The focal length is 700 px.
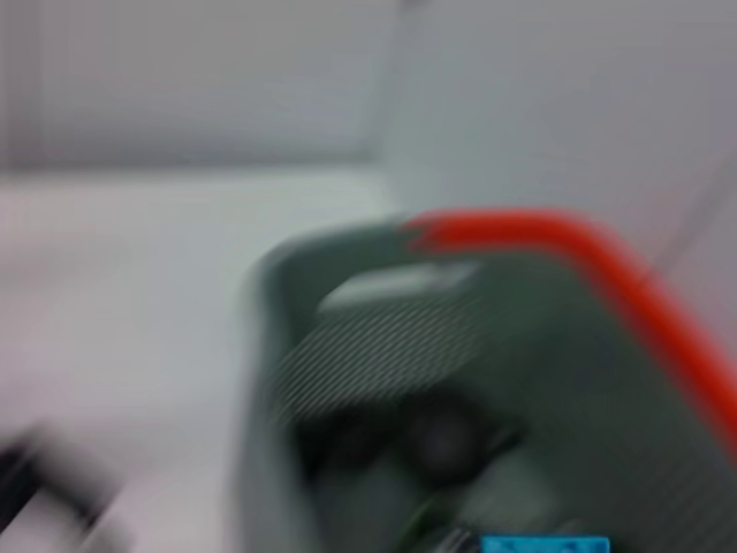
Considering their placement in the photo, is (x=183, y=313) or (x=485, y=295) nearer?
(x=485, y=295)

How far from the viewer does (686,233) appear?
44.8cm

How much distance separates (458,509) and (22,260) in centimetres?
41.8

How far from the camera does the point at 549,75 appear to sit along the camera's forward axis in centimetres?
55.4

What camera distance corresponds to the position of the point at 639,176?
47.9 cm

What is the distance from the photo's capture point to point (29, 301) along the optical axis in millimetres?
576

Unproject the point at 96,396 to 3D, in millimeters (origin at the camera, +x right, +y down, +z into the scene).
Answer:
(-210, 87, 529)

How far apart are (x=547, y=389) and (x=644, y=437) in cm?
8.8

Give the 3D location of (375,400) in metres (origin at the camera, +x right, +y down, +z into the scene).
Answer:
(0.000, 0.095, 0.553)

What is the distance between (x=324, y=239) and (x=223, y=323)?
225 millimetres

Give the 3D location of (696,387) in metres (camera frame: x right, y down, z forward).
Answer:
(0.189, 0.063, 0.416)

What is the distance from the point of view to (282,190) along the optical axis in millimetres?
751

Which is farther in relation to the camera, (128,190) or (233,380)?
(128,190)

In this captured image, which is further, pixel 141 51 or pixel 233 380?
pixel 141 51

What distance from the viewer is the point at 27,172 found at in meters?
0.70

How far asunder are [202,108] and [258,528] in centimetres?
48.3

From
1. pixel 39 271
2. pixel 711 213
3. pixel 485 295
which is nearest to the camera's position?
pixel 711 213

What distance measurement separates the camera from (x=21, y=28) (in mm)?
602

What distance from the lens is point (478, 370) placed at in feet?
1.85

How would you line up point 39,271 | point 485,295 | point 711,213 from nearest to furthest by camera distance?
point 711,213
point 485,295
point 39,271

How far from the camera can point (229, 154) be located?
0.77 metres

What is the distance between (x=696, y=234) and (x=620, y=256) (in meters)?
0.05

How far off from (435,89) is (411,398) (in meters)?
0.33
